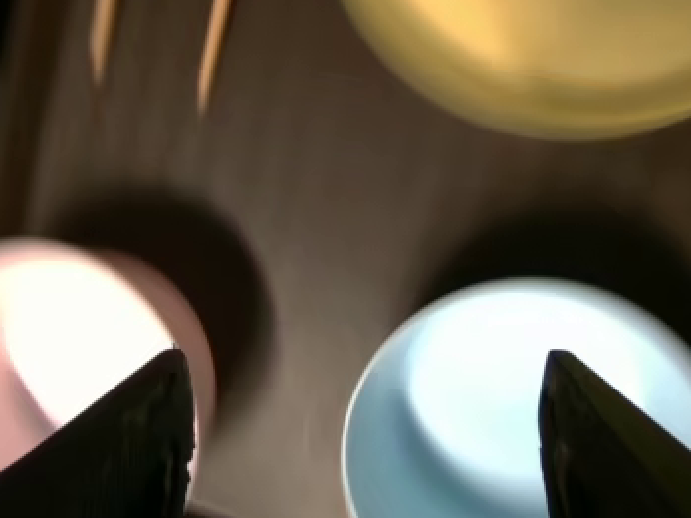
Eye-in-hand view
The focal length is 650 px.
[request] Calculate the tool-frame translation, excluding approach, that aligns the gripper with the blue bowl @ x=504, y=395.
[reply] right by 5.5 cm and down by 11.0 cm
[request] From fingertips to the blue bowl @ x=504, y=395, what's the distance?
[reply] 17.0 cm
